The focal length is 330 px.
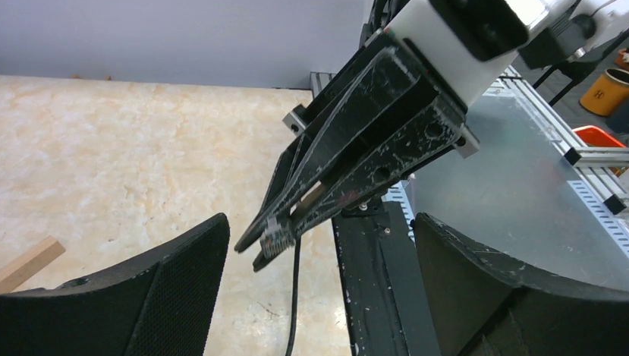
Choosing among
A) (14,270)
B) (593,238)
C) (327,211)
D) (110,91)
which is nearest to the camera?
(327,211)

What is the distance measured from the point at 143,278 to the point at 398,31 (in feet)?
0.481

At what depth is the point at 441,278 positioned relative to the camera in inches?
4.49

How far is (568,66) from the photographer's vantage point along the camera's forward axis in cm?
159.2

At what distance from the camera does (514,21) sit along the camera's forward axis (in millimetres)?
116

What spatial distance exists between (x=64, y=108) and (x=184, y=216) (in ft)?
1.138

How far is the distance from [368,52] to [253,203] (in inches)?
15.01

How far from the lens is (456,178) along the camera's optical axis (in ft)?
1.934

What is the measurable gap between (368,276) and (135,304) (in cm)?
39.9

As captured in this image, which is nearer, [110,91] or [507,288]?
[507,288]

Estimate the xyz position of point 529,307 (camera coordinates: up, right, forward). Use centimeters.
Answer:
(-2.7, 4.4, 6.6)

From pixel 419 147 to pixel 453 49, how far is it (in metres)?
0.046

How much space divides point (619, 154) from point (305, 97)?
667 millimetres

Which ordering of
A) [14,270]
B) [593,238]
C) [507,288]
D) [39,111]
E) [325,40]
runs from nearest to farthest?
[507,288], [14,270], [593,238], [39,111], [325,40]

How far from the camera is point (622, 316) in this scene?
4.6cm

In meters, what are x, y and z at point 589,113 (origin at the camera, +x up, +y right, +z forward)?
(0.497, 2.114, 2.449)

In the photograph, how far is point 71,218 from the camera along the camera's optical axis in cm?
45.3

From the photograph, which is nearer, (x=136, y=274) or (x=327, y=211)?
(x=136, y=274)

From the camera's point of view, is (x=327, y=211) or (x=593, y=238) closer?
(x=327, y=211)

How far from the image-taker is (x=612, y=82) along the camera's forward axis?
7.559ft

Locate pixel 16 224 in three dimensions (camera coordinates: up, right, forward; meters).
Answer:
(-0.061, -0.395, 0.439)

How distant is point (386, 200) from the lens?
0.536 meters

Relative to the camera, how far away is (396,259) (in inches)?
18.18
